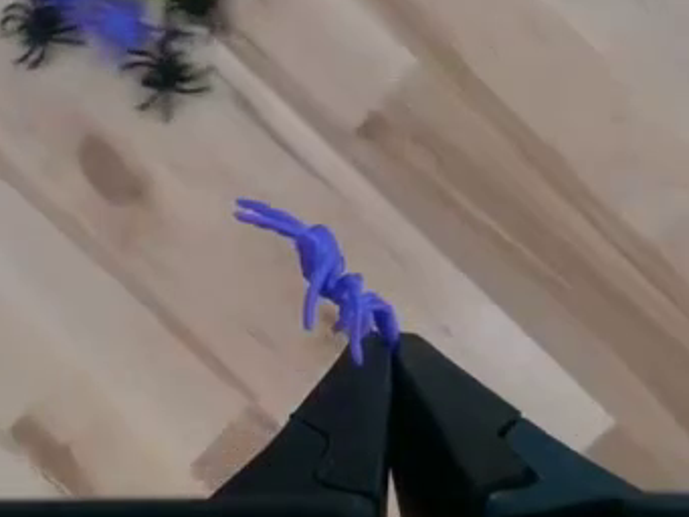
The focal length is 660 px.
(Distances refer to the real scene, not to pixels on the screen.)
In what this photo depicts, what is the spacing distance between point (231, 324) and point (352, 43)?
0.115 metres

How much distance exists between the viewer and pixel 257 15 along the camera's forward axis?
0.781 feet

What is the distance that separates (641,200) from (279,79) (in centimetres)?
13.8

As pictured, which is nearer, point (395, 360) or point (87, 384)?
point (395, 360)

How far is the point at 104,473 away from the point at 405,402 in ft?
0.727

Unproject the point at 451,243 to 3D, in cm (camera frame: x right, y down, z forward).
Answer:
(3.9, -0.6, 24.3)

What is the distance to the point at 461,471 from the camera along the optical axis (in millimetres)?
65

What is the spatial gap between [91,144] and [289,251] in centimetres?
8.7

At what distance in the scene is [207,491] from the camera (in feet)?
0.866

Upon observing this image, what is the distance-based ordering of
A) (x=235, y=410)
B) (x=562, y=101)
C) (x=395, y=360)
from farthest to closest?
1. (x=235, y=410)
2. (x=562, y=101)
3. (x=395, y=360)

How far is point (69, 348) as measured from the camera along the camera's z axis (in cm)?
26.1

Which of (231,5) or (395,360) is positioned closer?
(395,360)

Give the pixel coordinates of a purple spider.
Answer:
(324,273)

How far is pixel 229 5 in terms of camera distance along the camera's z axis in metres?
0.238

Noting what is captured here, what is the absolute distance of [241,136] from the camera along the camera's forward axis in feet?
0.801

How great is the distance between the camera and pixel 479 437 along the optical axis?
0.070 meters

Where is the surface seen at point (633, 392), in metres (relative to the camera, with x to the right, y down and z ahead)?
(0.107, 0.050, 0.244)

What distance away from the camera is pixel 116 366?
0.854 ft
